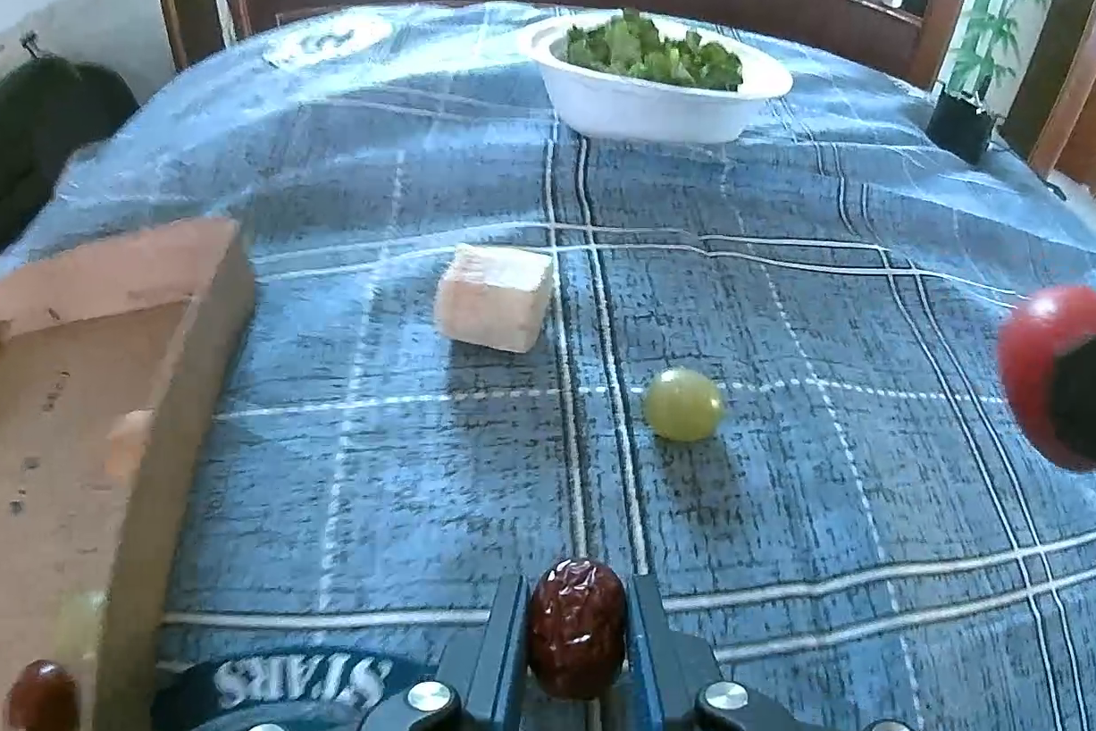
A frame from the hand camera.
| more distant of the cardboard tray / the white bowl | white bowl |
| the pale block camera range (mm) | 157 |
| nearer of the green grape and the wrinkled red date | wrinkled red date |
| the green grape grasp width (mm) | 23 |
